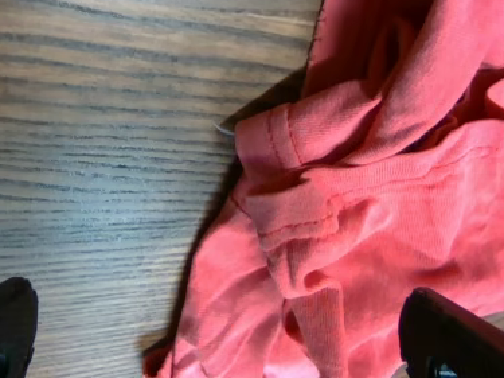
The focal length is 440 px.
The depth of the red cloth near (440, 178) is 14.9 cm.
I need to move sideways to line up with the red cloth, and the move is 7.5 cm to the right.
